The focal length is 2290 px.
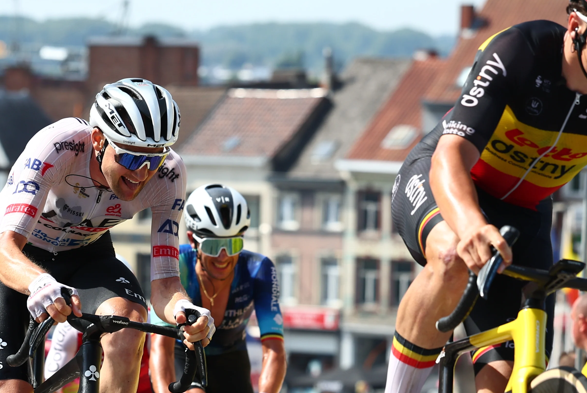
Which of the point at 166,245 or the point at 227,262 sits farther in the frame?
the point at 227,262

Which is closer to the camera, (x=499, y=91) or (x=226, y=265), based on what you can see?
(x=499, y=91)

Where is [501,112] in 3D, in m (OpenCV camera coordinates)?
(0.81, -0.33, 8.93)

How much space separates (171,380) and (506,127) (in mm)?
5063

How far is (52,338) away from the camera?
46.9 ft

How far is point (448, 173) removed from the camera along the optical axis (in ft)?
28.0

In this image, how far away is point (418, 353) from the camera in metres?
9.32

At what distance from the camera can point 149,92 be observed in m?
11.0

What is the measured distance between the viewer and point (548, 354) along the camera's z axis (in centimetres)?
900

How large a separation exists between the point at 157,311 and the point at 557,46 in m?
3.08

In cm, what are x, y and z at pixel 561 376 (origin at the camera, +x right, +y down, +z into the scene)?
(91, 61, 780)

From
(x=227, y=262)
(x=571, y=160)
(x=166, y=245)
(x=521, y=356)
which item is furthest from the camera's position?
(x=227, y=262)

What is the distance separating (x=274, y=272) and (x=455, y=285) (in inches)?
259

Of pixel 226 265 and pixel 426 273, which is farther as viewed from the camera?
pixel 226 265

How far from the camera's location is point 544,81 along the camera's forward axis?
30.0 feet

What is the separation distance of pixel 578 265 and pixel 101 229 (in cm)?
446

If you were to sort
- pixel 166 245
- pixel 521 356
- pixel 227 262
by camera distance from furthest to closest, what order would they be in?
1. pixel 227 262
2. pixel 166 245
3. pixel 521 356

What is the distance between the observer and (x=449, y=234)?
8693 mm

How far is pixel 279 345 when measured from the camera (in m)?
15.2

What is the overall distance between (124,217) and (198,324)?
1352 millimetres

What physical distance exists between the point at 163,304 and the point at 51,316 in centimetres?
128

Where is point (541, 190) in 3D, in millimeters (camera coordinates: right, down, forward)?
(1098, -28, 10107)

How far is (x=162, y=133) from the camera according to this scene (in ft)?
34.9
